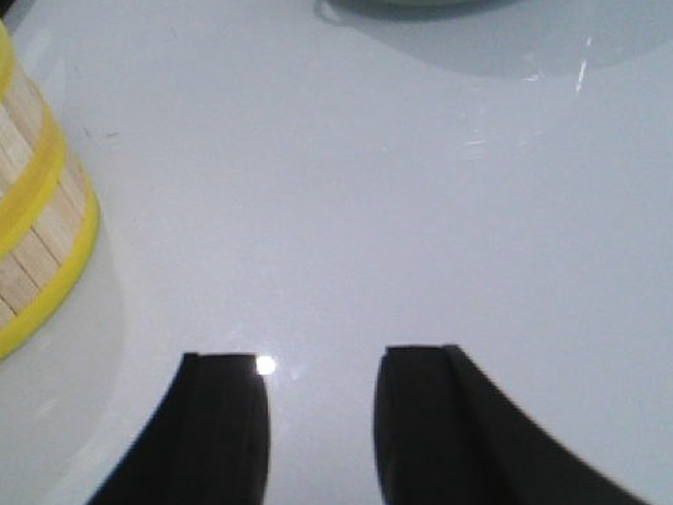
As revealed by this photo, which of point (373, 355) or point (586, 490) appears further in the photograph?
point (373, 355)

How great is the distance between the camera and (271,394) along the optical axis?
339 mm

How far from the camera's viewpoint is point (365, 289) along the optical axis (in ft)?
1.213

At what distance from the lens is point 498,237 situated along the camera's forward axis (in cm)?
37.9

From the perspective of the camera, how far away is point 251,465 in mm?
87

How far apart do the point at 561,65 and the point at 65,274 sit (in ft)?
1.136

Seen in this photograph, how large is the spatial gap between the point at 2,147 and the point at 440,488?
320 millimetres

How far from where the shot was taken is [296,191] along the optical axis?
0.428 meters

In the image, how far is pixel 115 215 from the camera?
439 millimetres

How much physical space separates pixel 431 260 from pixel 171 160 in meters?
0.199

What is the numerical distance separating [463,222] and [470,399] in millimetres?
295

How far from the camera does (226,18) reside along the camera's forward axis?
579mm

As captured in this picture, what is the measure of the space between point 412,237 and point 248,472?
12.17 inches

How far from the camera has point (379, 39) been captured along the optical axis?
524 mm

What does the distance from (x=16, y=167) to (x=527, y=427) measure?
1.069 ft

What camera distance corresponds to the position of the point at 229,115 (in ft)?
1.608

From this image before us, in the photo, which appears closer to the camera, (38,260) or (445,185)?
(38,260)

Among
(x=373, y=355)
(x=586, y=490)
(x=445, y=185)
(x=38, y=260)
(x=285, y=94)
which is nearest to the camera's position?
(x=586, y=490)

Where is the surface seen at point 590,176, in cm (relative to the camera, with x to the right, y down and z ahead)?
(14.4, -4.4, 39.9)

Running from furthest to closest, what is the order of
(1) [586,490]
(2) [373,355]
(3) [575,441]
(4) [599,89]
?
(4) [599,89]
(2) [373,355]
(3) [575,441]
(1) [586,490]

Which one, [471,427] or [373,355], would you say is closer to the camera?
[471,427]

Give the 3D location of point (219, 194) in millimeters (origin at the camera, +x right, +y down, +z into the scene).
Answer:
(-75, -37, 437)

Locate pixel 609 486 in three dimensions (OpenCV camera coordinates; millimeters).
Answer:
(31, 26, 82)
